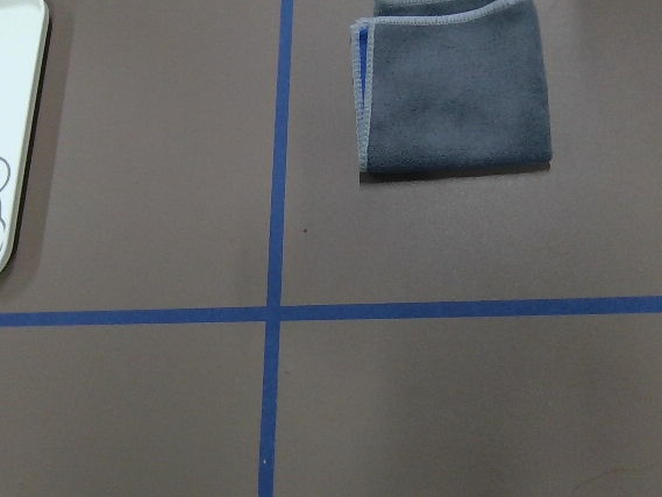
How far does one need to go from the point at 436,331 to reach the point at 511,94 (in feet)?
0.53

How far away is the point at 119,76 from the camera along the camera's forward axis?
1.425ft

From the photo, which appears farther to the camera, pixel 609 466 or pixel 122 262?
pixel 122 262

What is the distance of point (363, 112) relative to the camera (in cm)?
36.8

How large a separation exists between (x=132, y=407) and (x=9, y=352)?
0.11 metres

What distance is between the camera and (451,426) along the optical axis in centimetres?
32.2

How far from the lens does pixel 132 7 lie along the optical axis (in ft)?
1.47

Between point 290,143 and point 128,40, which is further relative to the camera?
point 128,40

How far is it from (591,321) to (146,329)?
0.29m

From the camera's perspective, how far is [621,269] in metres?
0.32

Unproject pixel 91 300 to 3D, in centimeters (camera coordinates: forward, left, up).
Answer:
(39.0, 17.3, -3.8)

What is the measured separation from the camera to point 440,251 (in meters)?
0.35

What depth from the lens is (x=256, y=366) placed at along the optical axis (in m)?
0.35

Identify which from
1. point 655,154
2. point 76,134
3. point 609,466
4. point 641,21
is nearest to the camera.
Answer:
point 609,466

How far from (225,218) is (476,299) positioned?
0.18m

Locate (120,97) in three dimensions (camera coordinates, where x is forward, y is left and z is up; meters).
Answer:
(0.429, 0.167, 0.120)

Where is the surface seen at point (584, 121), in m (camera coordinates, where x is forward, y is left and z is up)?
(0.350, -0.166, 0.083)

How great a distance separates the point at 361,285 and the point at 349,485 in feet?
0.40

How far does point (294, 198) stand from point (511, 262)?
151mm

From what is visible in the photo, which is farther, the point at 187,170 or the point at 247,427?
the point at 187,170

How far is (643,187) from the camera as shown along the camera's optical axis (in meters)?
0.33

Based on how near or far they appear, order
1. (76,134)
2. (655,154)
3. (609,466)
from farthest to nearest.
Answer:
1. (76,134)
2. (655,154)
3. (609,466)

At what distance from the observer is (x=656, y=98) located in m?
0.34
